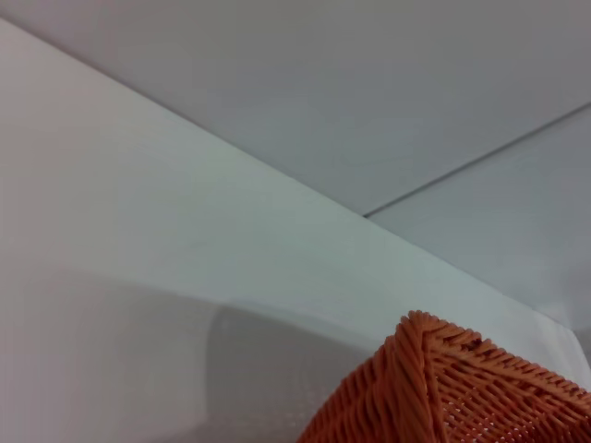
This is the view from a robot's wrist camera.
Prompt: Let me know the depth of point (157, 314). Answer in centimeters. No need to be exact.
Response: 26 cm.

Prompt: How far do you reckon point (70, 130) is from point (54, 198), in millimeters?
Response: 40 mm.

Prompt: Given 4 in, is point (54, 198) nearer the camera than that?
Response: Nope.

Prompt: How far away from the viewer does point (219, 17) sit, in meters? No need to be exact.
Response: 0.27 m.

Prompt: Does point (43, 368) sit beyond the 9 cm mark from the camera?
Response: Yep.

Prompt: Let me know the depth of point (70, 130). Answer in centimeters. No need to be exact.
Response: 27 cm.

